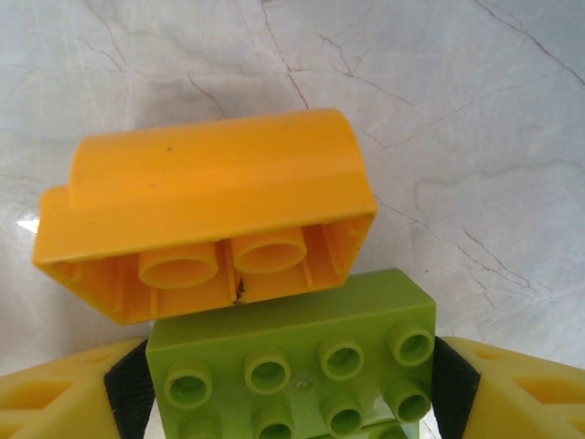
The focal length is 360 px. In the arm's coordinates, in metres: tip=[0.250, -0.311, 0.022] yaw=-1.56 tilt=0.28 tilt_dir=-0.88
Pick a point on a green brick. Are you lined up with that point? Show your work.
Green brick: pixel (302, 352)
Spot straight below the gripper: (290, 356)
Error right in the image: about 0.000 m
Error up in the image: about 0.009 m
Image right, in the arm's axes = (cos(yaw), sin(yaw)) = (cos(-1.56), sin(-1.56)) = (0.011, -1.000)
Image up, in the arm's axes = (-sin(yaw), cos(yaw)) = (1.000, 0.011)
Move = error right * image right + error up * image up = 0.000 * (0.011, -1.000) + 0.009 * (1.000, 0.011) = (0.009, 0.000) m
New position = tip + move = (0.250, -0.311) + (0.009, 0.000) = (0.259, -0.311) m
Length of the move = sqrt(0.009^2 + 0.000^2) = 0.009 m
Lined up (within 0.02 m)? 0.009 < 0.02, so yes
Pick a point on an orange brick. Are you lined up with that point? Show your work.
Orange brick: pixel (210, 201)
Spot straight below the gripper: (290, 356)
Error right in the image: about -0.017 m
Error up in the image: about 0.047 m
Image right, in the arm's axes = (cos(yaw), sin(yaw)) = (cos(-1.56), sin(-1.56)) = (0.011, -1.000)
Image up, in the arm's axes = (-sin(yaw), cos(yaw)) = (1.000, 0.011)
Move = error right * image right + error up * image up = -0.017 * (0.011, -1.000) + 0.047 * (1.000, 0.011) = (0.047, 0.018) m
New position = tip + move = (0.250, -0.311) + (0.047, 0.018) = (0.297, -0.293) m
Length of the move = sqrt(0.047^2 + 0.018^2) = 0.050 m
Lined up (within 0.02 m)? 0.050 >= 0.02, so no
